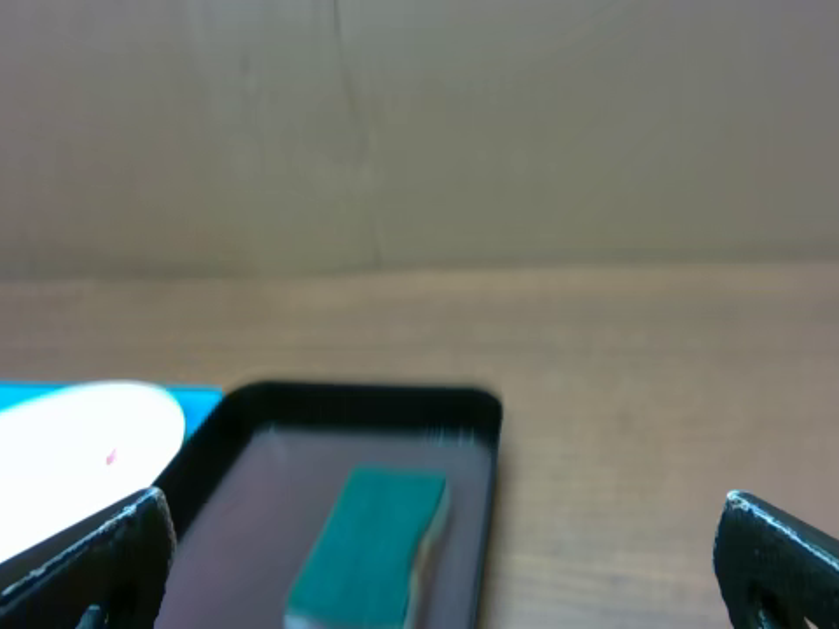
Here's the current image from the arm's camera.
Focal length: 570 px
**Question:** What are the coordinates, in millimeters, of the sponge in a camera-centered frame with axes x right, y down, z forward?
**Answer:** -38, 124, 249

